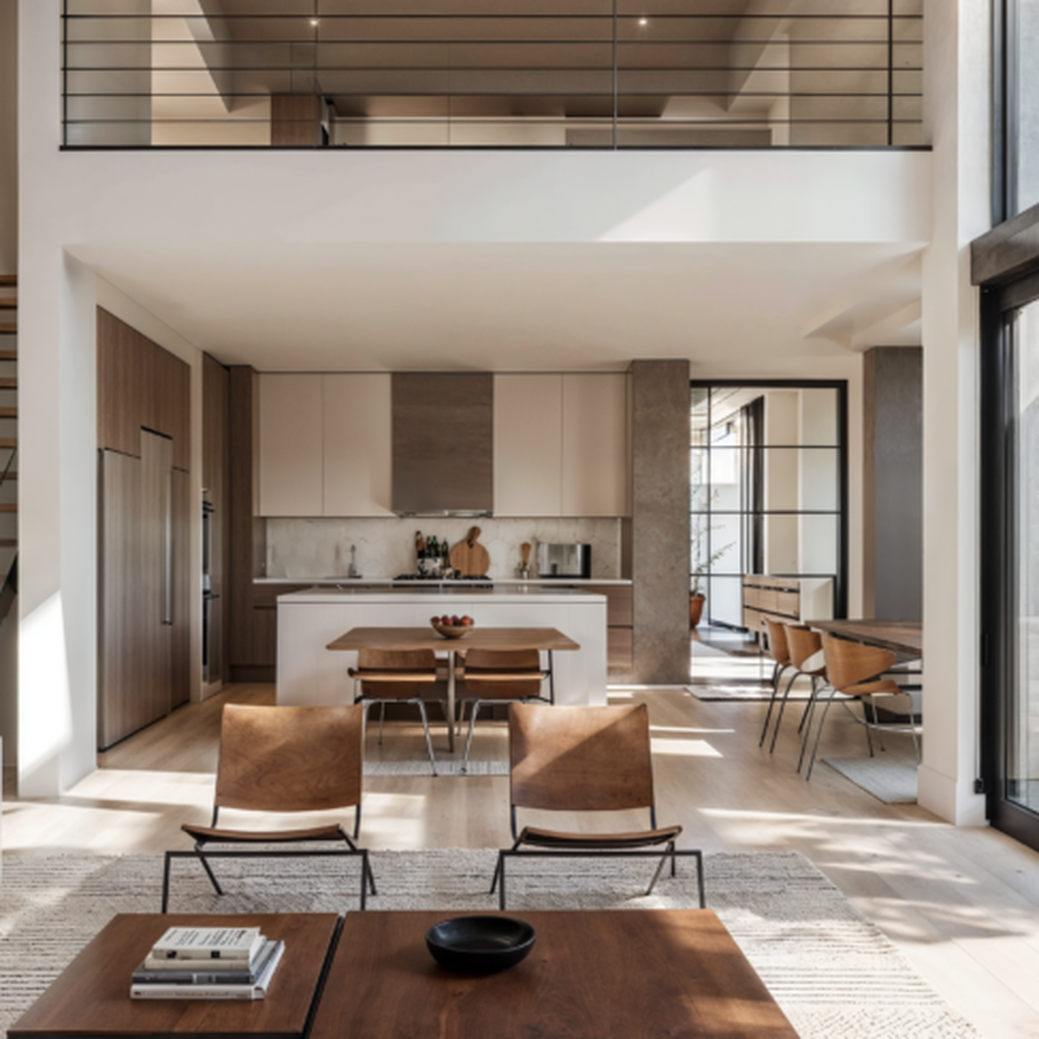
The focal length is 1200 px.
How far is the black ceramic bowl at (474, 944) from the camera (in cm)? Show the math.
Endpoints: (425, 938), (535, 938)
True size ≈ 24.3 cm
Size in pixels = 535 - 425 = 110 px
Distance from the camera = focal length · true size / size in pixels = 1200 · 24.3 / 110 = 265.1 cm
